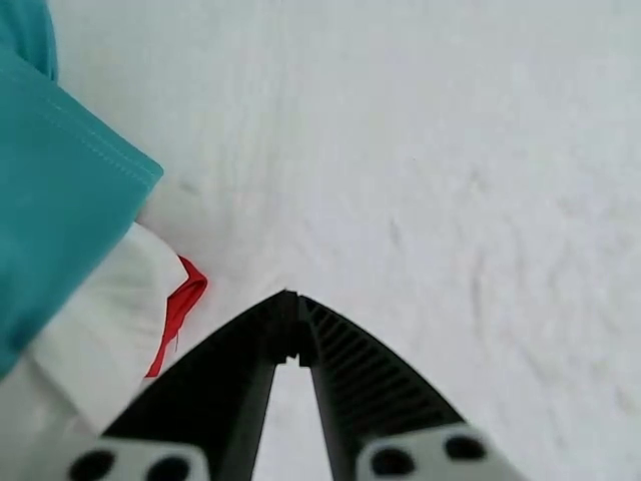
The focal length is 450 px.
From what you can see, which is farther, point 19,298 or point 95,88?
point 95,88

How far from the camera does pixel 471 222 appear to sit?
0.660 feet

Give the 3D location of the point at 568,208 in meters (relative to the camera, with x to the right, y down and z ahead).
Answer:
(0.109, -0.014, 0.199)

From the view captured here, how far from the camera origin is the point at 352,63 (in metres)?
0.217

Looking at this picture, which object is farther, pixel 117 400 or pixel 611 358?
pixel 611 358

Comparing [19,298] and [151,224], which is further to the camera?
[151,224]

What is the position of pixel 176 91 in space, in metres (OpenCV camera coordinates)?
(-0.070, -0.072, 0.222)

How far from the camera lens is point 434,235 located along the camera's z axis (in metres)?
0.202

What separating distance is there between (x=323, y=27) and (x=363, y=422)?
19.3cm

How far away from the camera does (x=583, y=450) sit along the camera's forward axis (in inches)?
7.26

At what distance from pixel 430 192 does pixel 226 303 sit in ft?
0.342

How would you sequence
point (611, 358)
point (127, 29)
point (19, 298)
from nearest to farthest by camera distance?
point (19, 298) → point (611, 358) → point (127, 29)

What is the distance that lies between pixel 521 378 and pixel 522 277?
0.042 meters

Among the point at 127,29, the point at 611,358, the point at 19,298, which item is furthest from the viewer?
the point at 127,29

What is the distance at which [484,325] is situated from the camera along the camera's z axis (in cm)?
19.4

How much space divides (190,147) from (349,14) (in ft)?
0.329

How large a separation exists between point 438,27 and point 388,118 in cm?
5.1

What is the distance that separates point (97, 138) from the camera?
0.563 feet

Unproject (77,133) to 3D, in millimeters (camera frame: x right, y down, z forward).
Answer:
(-89, -39, 167)

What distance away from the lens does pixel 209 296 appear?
20.5cm

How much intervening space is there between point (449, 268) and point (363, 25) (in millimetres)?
123

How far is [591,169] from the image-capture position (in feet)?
0.659

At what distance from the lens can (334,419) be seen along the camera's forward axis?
89 mm
